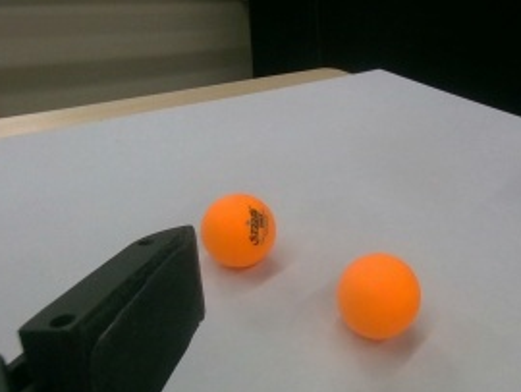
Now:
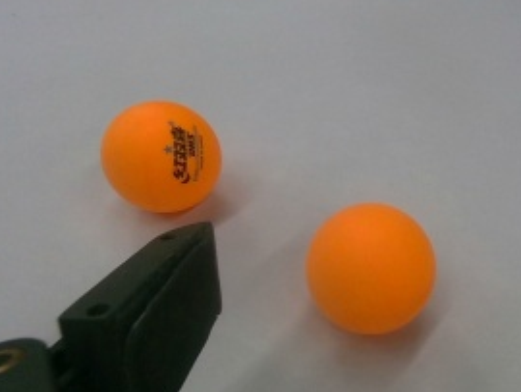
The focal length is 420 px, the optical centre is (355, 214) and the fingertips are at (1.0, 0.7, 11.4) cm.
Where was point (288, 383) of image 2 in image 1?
[320, 375]
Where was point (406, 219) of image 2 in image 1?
[401, 262]
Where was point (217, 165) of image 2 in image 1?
[273, 236]
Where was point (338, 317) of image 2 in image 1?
[357, 323]
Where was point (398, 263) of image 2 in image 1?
[395, 286]
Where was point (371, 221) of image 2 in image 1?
[379, 261]
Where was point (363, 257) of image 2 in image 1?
[374, 282]
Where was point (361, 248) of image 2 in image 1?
[372, 277]
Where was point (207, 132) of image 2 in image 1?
[269, 214]
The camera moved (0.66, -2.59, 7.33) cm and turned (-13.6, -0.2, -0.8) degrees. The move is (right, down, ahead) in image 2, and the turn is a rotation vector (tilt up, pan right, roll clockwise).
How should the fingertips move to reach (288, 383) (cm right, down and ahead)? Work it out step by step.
In image 1: (320, 375)
Lens distortion: small
Corrected for the turn = (320, 375) rotated by (13.6, 0.2, 0.8) degrees = (322, 268)
Parallax in y = 268 - 383 = -115 px
Pixels from centre = 268 - 214 = 54 px
Depth = (focal length * move down - pixels from centre * move ahead) / parallax = (420 * (-2.59) - 54 * 7.33) / (-115) = (-1087.8 - 395.82) / (-115) = -1483.62 / (-115) = 12.9 cm
Right of the camera = (x - centre x) * depth / focal length = (288 - 355) * 12.9 / 420 = -2.1 cm
Down from the camera = (y - centre y) * depth / focal length = (383 - 214) * 12.9 / 420 = 5.2 cm
From the fingertips = (right, down, depth) - fingertips = (-2.1, 5.2, 12.9) - (1.0, 0.7, 11.4) = (-3.1, 4.5, 1.5) cm
Between the fingers? no
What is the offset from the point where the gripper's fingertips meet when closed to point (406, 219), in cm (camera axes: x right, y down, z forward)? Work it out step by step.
In image 1: (401, 262)
Lens distortion: small
Corrected for the turn = (401, 262) rotated by (13.6, 0.2, 0.8) degrees = (403, 162)
Parallax in y = 162 - 219 = -57 px
Pixels from centre = 162 - 214 = -52 px
Depth = (focal length * move down - pixels from centre * move ahead) / parallax = (420 * (-2.59) - (-52) * 7.33) / (-57) = (-1087.8 - (-381.16)) / (-57) = -706.64 / (-57) = 12.4 cm
Right of the camera = (x - centre x) * depth / focal length = (406 - 355) * 12.4 / 420 = 1.5 cm
Down from the camera = (y - centre y) * depth / focal length = (219 - 214) * 12.4 / 420 = 0.1 cm
From the fingertips = (right, down, depth) - fingertips = (1.5, 0.1, 12.4) - (1.0, 0.7, 11.4) = (0.5, -0.6, 1.0) cm
Between the fingers? maybe
